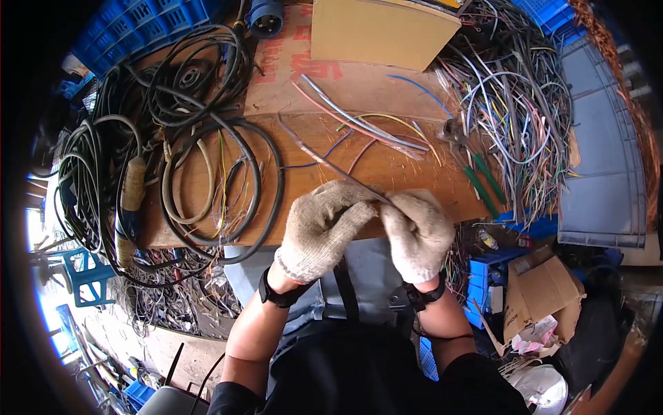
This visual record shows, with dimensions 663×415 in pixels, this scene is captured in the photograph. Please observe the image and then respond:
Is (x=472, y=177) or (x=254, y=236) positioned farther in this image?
(x=472, y=177)

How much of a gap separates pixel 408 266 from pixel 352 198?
0.108 m

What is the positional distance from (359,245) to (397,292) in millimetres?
206

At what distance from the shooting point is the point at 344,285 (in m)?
0.430

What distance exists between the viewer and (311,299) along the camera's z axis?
0.403m

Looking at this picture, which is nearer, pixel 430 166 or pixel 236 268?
pixel 430 166

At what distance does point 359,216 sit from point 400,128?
184mm

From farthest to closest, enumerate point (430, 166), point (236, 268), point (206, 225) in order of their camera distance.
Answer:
point (236, 268)
point (430, 166)
point (206, 225)

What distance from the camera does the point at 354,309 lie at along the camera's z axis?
0.416 meters

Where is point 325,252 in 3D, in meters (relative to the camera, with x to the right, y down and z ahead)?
(-0.027, 0.040, 0.213)

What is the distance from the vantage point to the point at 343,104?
28.8 cm

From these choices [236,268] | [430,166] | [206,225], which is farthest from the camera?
[236,268]

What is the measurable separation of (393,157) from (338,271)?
26.6 cm

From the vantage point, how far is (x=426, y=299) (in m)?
0.283

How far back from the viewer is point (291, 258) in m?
0.222

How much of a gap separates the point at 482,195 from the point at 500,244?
3.747ft

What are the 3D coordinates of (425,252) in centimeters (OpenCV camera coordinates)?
(8.5, 4.6, 23.1)

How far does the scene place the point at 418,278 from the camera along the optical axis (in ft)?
0.827

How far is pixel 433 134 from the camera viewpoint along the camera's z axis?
0.321 metres

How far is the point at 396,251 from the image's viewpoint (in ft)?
0.778

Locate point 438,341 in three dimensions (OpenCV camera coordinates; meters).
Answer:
(0.165, 0.246, 0.326)

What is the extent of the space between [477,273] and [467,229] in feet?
0.833
